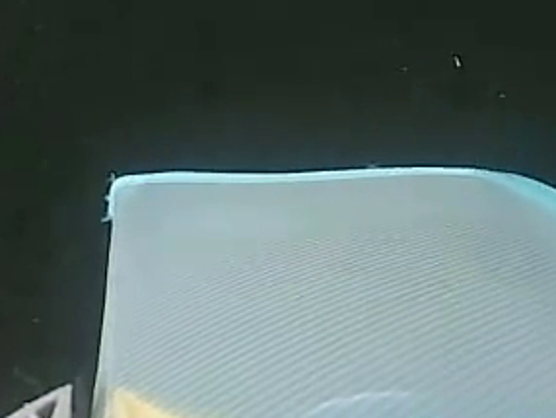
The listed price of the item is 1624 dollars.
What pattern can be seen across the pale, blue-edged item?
It shows fine, closely spaced parallel lines.
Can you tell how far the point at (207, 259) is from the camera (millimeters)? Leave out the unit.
238
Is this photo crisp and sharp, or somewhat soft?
The photo is somewhat soft, with little fine detail.
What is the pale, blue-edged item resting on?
A dark, nearly black surface
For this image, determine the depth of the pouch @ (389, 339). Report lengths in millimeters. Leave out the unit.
218
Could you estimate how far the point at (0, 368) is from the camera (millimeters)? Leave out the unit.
261
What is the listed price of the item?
The listed price is 1624 dollars.
